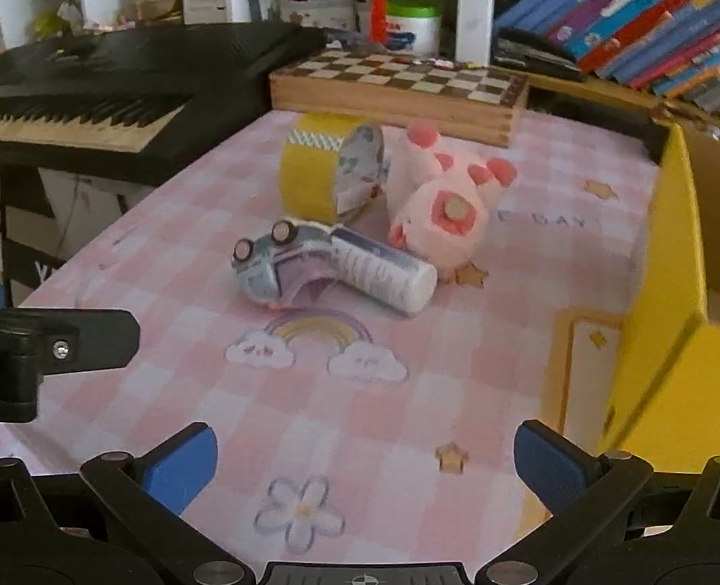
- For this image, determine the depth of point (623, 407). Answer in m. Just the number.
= 0.203
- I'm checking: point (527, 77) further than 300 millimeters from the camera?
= Yes
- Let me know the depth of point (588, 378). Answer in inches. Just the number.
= 10.6
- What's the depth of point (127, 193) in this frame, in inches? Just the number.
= 43.2
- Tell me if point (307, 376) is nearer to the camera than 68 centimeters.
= Yes
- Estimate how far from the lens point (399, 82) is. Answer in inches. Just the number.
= 20.3
